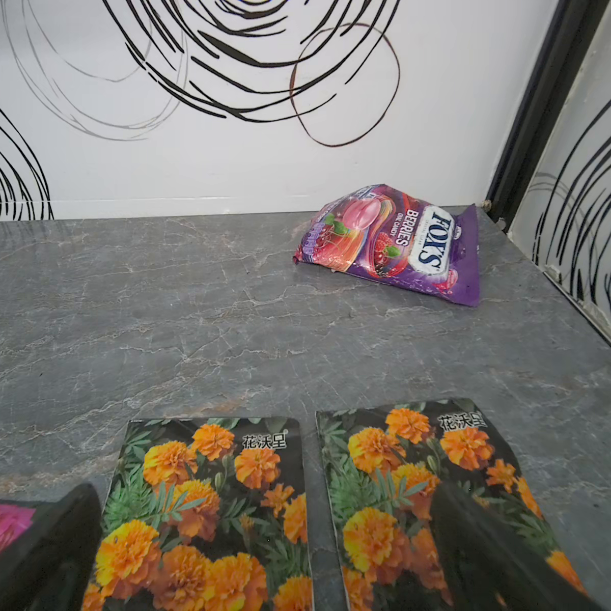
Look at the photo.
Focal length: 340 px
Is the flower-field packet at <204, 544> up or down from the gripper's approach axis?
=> down
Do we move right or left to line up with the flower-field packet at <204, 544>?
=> left
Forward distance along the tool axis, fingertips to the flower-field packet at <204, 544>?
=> 4.3 centimeters
